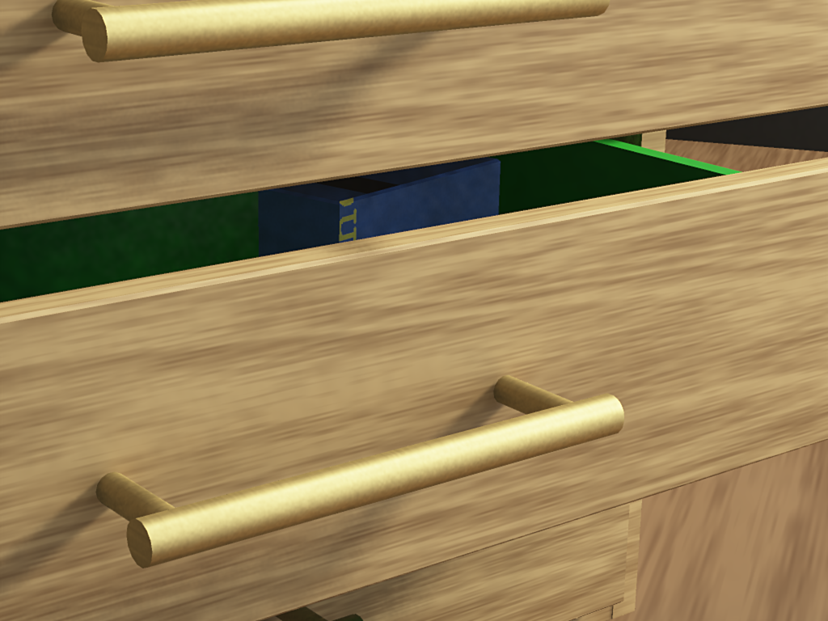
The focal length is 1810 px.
(1) What's the depth to pixel [446, 378]? Reply in plain English.
Solution: It's roughly 47.3 centimeters from the lens.
(2) What's the depth to pixel [287, 585]? Reply in plain English.
Solution: It's roughly 45.6 centimeters from the lens.
(3) What's the depth to pixel [802, 356]? Reply in plain English.
Solution: It's roughly 56.5 centimeters from the lens.
(4) What's the depth to pixel [295, 126]? Reply in plain English.
Solution: It's roughly 43.9 centimeters from the lens.
(5) What's the depth to pixel [512, 238]? Reply in plain English.
Solution: It's roughly 47.5 centimeters from the lens.
(6) What's the depth to pixel [422, 412]? Reply in plain English.
Solution: It's roughly 47.0 centimeters from the lens.
